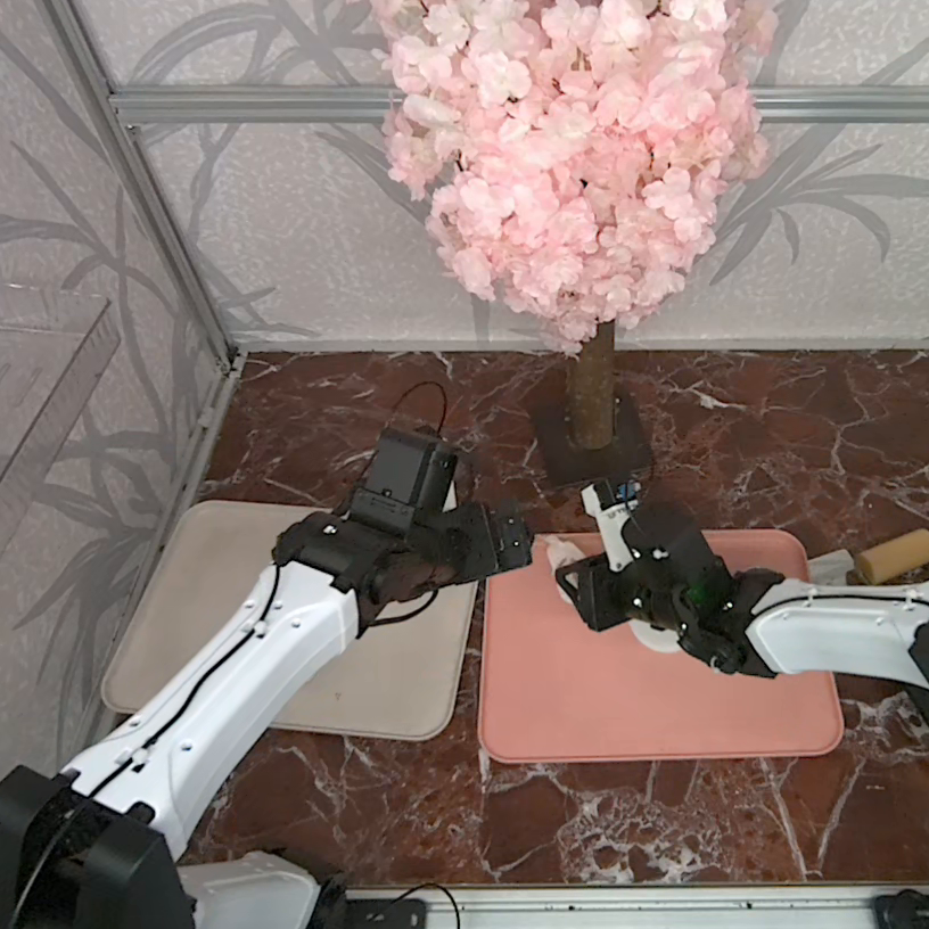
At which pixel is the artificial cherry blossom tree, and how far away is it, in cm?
(578, 202), 67.9 cm
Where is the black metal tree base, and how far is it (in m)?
(625, 453), 1.110 m
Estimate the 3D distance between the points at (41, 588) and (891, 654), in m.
0.84
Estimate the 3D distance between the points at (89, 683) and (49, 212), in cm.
52.5
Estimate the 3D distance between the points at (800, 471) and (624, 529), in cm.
42.6
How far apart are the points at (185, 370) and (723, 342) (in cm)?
78.5
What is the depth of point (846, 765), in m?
0.86
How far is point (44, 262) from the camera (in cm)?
88.4
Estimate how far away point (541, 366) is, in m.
1.22
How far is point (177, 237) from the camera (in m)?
1.09
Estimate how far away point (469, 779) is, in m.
0.85
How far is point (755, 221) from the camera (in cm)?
111.6
